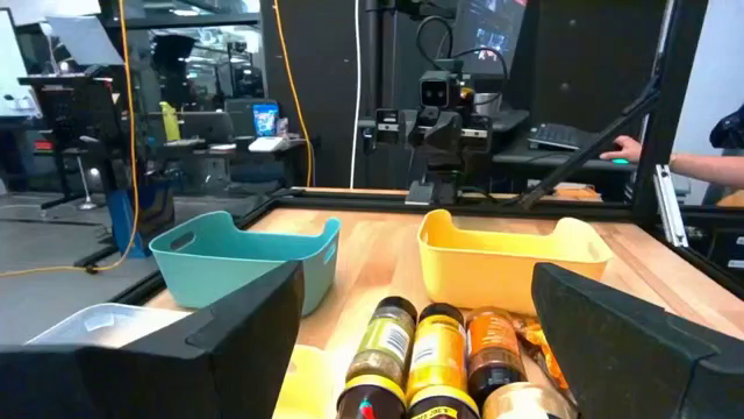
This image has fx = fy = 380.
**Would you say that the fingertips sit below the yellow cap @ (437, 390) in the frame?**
No.

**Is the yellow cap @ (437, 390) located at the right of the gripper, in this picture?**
Yes.

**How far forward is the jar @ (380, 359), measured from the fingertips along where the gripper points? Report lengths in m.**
0.14 meters.

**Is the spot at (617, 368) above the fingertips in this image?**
No.

